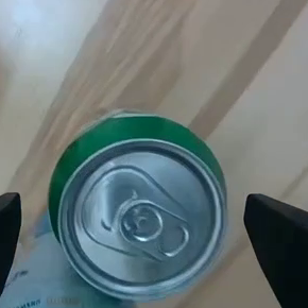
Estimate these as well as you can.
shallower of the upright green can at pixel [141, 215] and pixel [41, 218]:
The upright green can at pixel [141, 215].
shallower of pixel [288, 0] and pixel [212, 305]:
Pixel [288, 0].
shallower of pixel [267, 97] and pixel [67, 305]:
Pixel [67, 305].
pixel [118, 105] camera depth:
22.7 cm.
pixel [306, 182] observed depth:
25.5 cm.
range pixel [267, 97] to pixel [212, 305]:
15.6 cm.
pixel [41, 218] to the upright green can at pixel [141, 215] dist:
14.6 cm.
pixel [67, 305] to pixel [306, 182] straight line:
19.5 cm.
